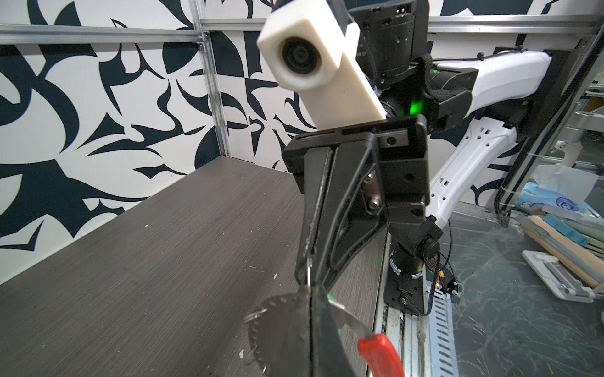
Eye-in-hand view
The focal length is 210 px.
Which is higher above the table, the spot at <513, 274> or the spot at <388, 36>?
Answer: Of the spot at <513, 274> and the spot at <388, 36>, the spot at <388, 36> is higher.
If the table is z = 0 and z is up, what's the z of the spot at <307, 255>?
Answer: Measured up from the table, the spot at <307, 255> is at 32 cm.
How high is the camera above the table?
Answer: The lens's height over the table is 40 cm.
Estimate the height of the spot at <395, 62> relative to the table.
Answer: Relative to the table, the height of the spot at <395, 62> is 39 cm.
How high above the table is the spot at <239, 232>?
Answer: The spot at <239, 232> is 0 cm above the table.
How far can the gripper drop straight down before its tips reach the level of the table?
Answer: The tool tip's height over the table is 31 cm.
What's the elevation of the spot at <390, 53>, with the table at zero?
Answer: Measured up from the table, the spot at <390, 53> is at 40 cm.
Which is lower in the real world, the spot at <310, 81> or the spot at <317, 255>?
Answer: The one that's lower is the spot at <317, 255>.
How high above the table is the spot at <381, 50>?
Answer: Measured up from the table, the spot at <381, 50> is at 40 cm.
